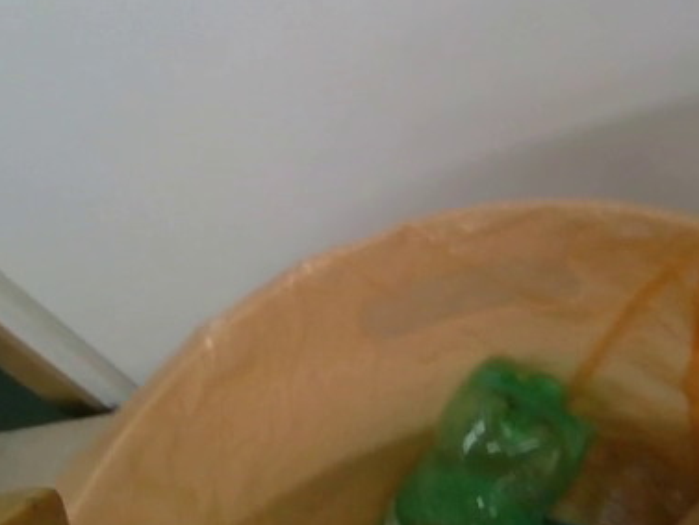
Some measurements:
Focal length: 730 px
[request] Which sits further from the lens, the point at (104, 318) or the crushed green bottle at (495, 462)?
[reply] the point at (104, 318)
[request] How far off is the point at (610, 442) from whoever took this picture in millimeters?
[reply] 323 mm
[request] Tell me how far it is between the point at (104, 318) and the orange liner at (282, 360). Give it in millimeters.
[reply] 450 mm
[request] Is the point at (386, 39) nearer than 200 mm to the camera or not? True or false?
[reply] false
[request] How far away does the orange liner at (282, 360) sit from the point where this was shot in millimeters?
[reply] 291 mm
